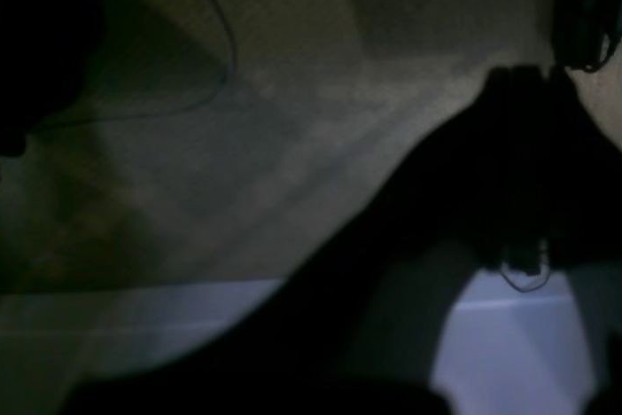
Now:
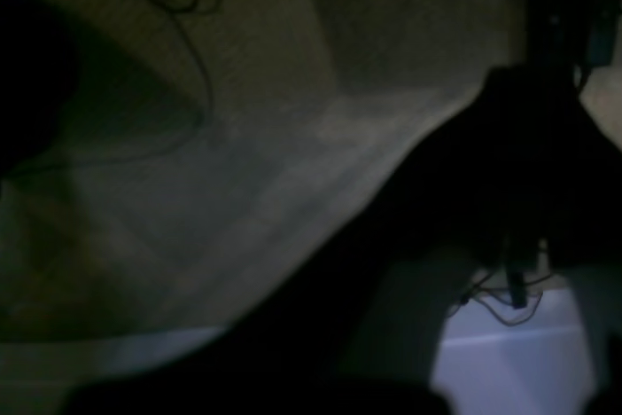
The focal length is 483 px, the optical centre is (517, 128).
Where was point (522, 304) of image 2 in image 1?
[535, 271]
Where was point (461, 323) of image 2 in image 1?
[475, 288]
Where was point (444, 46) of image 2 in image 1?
[470, 10]
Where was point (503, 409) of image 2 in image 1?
[515, 371]
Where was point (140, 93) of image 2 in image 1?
[164, 50]
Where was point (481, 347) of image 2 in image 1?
[495, 312]
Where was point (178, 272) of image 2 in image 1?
[201, 228]
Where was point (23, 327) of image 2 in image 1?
[52, 276]
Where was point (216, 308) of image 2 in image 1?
[237, 264]
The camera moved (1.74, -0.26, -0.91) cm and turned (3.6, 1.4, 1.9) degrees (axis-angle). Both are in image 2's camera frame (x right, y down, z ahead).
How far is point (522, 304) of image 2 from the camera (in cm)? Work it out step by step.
Same point in image 1: (535, 271)
Lens distortion: small
With the camera's turn undone = (535, 271) rotated by (-3.6, -1.4, -1.9) degrees = (529, 304)
Shift in x = 529 - 522 = 7 px, too small to triangulate
Depth ≈ 113.3 cm
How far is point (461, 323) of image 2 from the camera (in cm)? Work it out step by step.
Same point in image 1: (475, 288)
Lens distortion: small
With the camera's turn undone = (475, 288) rotated by (-3.6, -1.4, -1.9) degrees = (468, 324)
Shift in x = 468 - 461 = 7 px, too small to triangulate
Depth ≈ 109.3 cm
